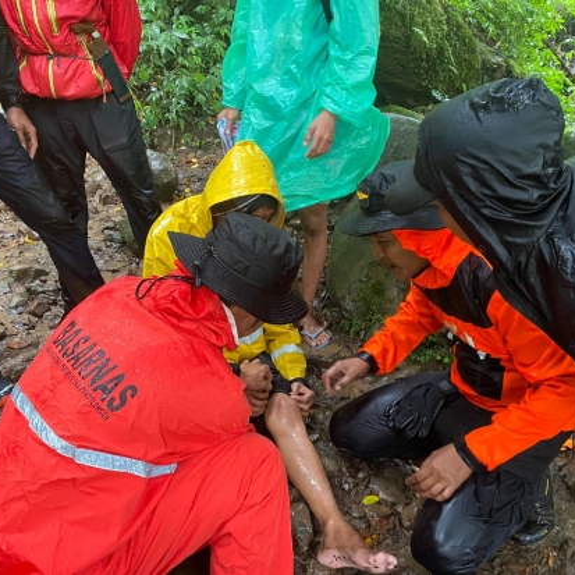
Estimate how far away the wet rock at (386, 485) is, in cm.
309.0
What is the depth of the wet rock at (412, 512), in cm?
291.8
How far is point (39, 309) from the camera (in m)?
4.297
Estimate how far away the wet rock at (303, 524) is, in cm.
280.9
